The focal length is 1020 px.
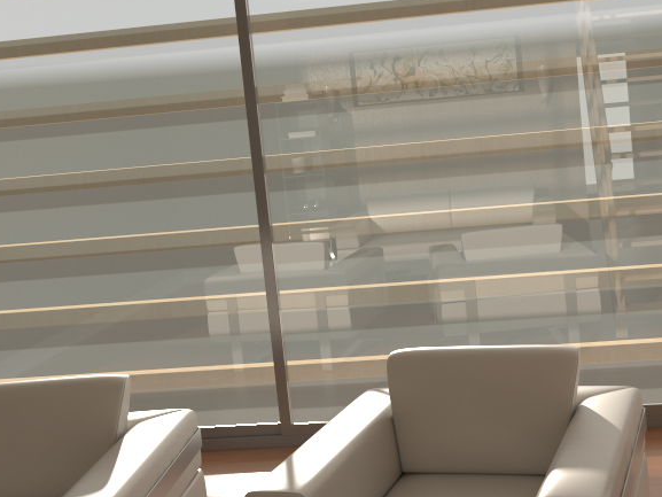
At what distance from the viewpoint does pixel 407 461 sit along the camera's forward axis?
9.90 ft

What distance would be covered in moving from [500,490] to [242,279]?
6.84 ft

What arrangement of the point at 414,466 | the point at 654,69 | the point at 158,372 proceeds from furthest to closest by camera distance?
1. the point at 158,372
2. the point at 654,69
3. the point at 414,466

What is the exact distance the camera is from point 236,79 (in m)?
4.48

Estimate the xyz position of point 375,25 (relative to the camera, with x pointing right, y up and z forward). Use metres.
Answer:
(0.19, 0.95, 4.30)

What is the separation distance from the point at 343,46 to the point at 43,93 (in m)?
1.39

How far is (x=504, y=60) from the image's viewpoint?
13.8ft

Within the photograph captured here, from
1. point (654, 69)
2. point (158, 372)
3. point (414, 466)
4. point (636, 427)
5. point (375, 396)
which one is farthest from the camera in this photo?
point (158, 372)

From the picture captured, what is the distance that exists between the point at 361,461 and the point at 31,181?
2.59 m

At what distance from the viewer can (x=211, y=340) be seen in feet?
15.4

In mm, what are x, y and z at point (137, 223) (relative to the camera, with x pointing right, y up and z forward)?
(-865, 116, 4677)

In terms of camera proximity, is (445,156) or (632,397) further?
(445,156)

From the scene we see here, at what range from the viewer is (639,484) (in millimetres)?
2794

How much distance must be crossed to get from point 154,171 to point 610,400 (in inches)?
97.7

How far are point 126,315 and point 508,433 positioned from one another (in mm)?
2355

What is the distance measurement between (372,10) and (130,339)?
6.06 ft

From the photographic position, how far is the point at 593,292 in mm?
4277

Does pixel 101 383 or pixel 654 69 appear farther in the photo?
pixel 654 69

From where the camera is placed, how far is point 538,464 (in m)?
2.87

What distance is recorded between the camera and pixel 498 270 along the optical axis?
171 inches

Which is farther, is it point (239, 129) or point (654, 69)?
point (239, 129)

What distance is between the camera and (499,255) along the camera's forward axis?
171 inches

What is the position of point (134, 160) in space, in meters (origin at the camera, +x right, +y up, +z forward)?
(-0.87, 0.40, 4.64)
